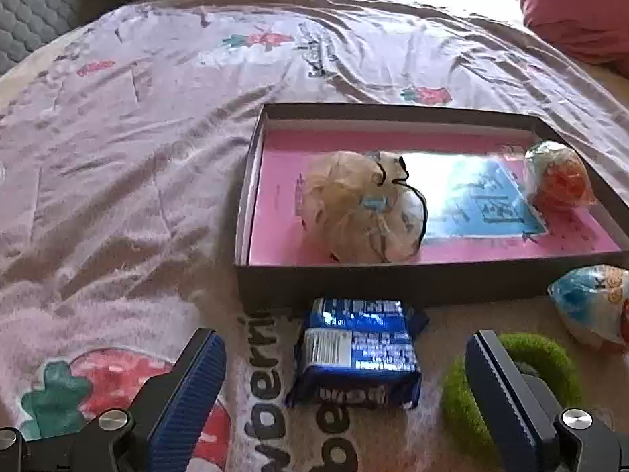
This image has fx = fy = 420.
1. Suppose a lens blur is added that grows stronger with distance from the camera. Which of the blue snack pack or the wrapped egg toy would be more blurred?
The wrapped egg toy.
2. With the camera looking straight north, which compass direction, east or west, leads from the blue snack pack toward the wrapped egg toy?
East.
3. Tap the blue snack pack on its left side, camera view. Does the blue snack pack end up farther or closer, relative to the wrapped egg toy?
Closer.
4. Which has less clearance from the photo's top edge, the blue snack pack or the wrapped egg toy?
The wrapped egg toy.
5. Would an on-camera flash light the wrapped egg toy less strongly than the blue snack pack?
Yes.
